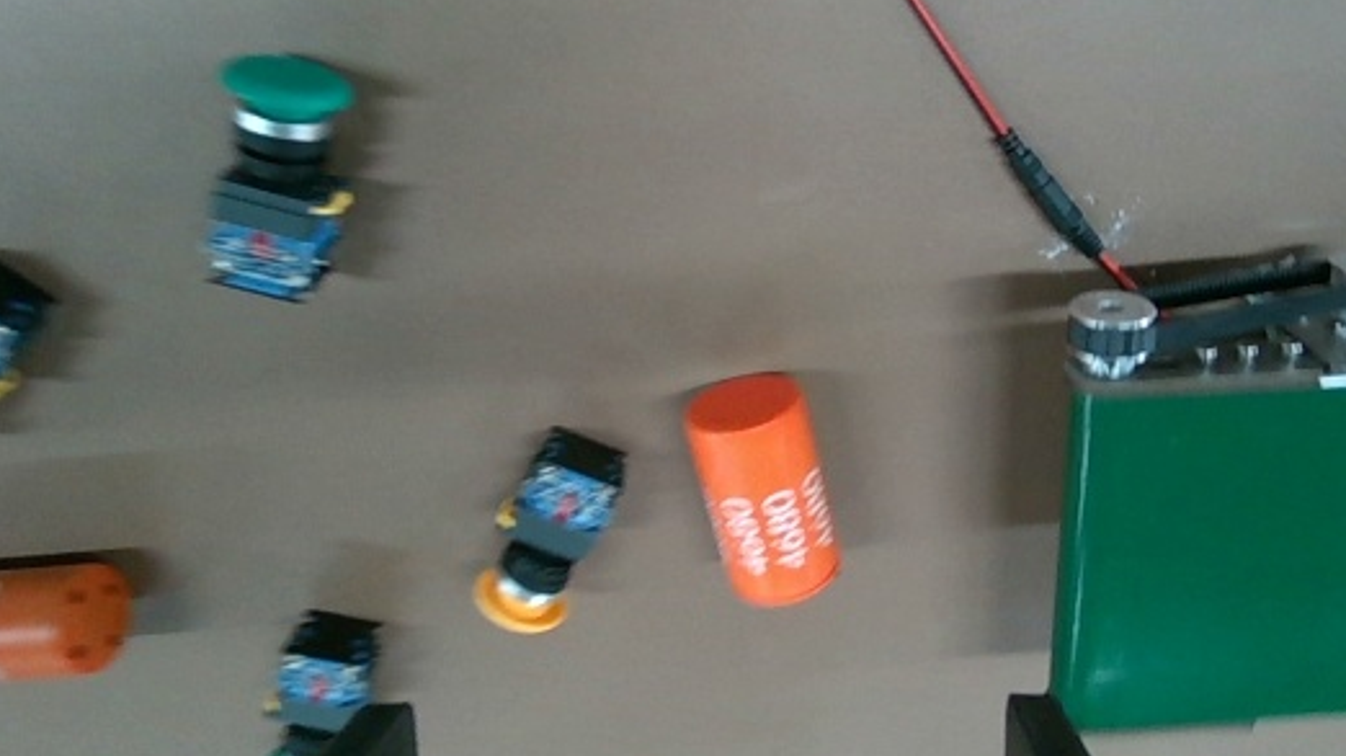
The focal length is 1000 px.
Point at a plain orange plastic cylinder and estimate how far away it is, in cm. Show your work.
Pixel: (749, 421)
Edges: (736, 377), (793, 603)
Size in pixels = sqrt((793 - 736)^2 + (603 - 377)^2) = 233 px
Actual size ≈ 9.0 cm
Distance = focal length * actual size / size in pixels = 1000 * 9.0 / 233 = 38.6 cm
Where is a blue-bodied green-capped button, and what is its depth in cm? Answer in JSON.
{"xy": [277, 86], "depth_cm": 32.1}
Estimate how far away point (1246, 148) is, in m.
0.363
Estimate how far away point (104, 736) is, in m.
0.467
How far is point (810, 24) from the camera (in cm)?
34.1
